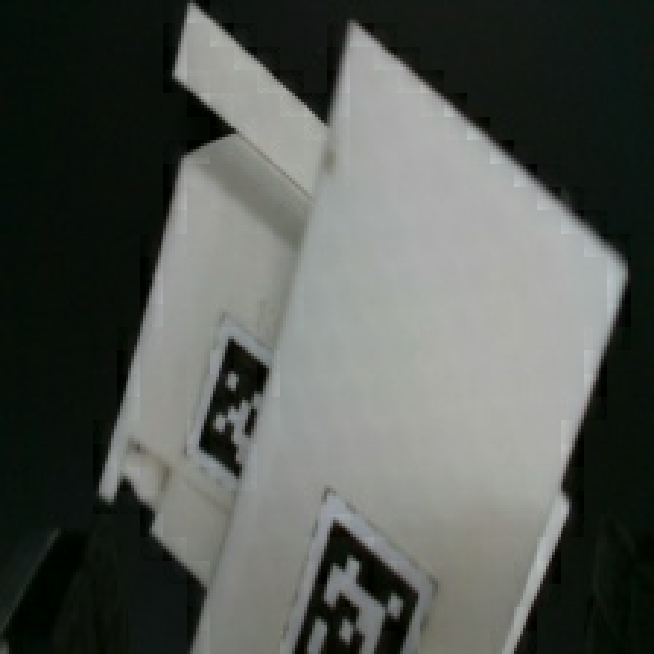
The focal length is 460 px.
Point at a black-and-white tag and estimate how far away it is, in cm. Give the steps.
Location: (357, 594)
Edges: (304, 571), (430, 607)
Size in the image = √((430 - 304)² + (607 - 571)²) = 131 px
Real size ≈ 2.7 cm
Distance = focal length · real size / size in the image = 460 · 2.7 / 131 = 9.5 cm
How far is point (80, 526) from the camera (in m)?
0.268
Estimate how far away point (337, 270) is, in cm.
8.7
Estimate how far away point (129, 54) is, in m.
0.235
